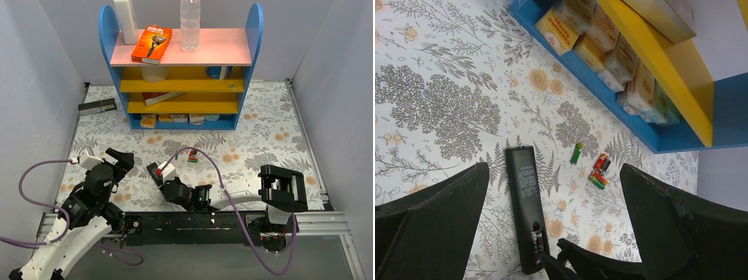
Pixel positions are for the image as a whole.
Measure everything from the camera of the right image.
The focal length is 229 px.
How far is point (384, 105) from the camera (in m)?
0.248
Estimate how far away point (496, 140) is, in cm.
32.9
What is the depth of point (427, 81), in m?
0.279
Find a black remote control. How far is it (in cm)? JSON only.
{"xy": [528, 204], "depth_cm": 33.2}
